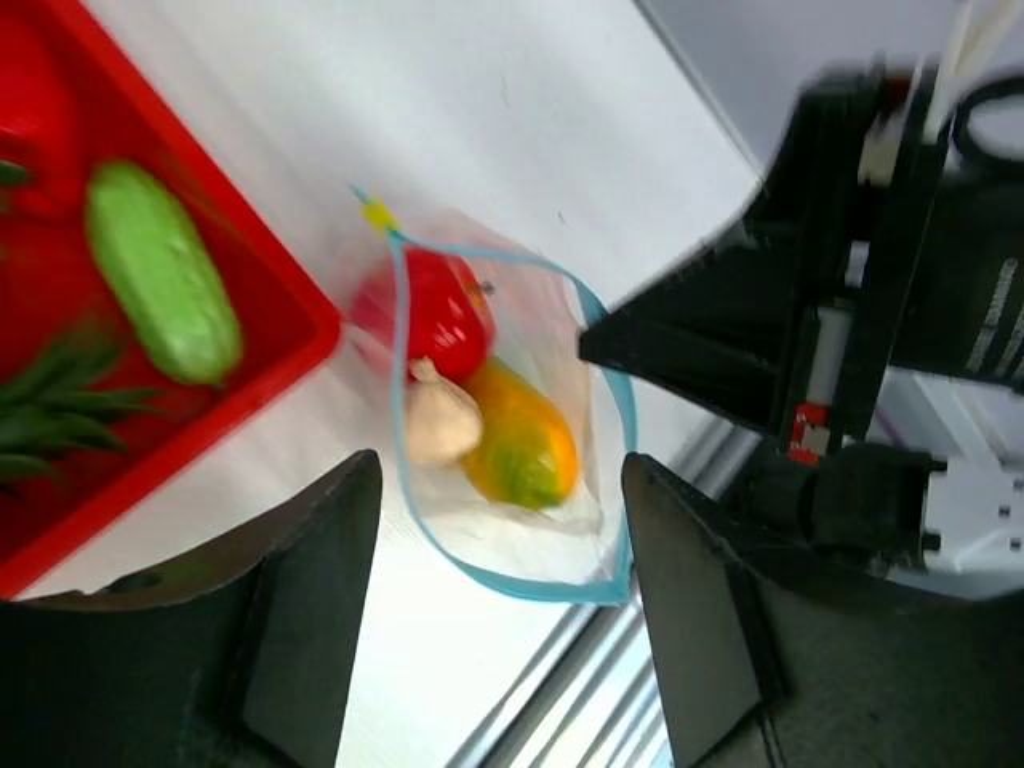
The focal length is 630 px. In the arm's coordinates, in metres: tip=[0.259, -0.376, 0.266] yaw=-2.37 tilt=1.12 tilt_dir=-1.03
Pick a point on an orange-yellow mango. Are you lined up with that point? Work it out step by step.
Orange-yellow mango: at (520, 437)
Where the gripper would land if lowered straight down: (326, 496)
Offset right in the image ~ 0.088 m
Offset up in the image ~ 0.033 m
Image right, in the arm's axes = (cos(yaw), sin(yaw)) = (cos(-2.37), sin(-2.37)) = (-0.717, -0.697)
Image up, in the arm's axes = (-sin(yaw), cos(yaw)) = (0.697, -0.717)
Move = offset right * image right + offset up * image up = 0.088 * (-0.717, -0.697) + 0.033 * (0.697, -0.717) = (-0.040, -0.085) m
New position = tip + move = (0.259, -0.376) + (-0.040, -0.085) = (0.219, -0.461) m
Length of the move = sqrt((-0.040)**2 + (-0.085)**2) = 0.094 m
Lined up (within 0.02 m)? 0.094 >= 0.02, so no
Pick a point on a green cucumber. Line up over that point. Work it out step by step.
Green cucumber: at (165, 272)
Where the gripper would land if lowered straight down: (326, 496)
Offset right in the image ~ -0.096 m
Offset up in the image ~ 0.105 m
Image right, in the arm's axes = (cos(yaw), sin(yaw)) = (cos(-2.37), sin(-2.37)) = (-0.717, -0.697)
Image up, in the arm's axes = (-sin(yaw), cos(yaw)) = (0.697, -0.717)
Move = offset right * image right + offset up * image up = -0.096 * (-0.717, -0.697) + 0.105 * (0.697, -0.717) = (0.142, -0.008) m
New position = tip + move = (0.259, -0.376) + (0.142, -0.008) = (0.401, -0.384) m
Length of the move = sqrt(0.142**2 + (-0.008)**2) = 0.142 m
Already lined up (within 0.02 m)? 0.142 >= 0.02, so no
